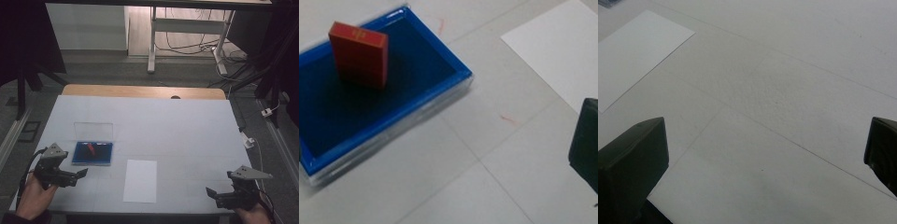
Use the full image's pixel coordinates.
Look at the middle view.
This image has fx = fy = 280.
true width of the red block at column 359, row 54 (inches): 1.3
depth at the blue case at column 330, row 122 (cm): 17.7
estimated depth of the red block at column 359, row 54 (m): 0.166
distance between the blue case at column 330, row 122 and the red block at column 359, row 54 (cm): 4.7
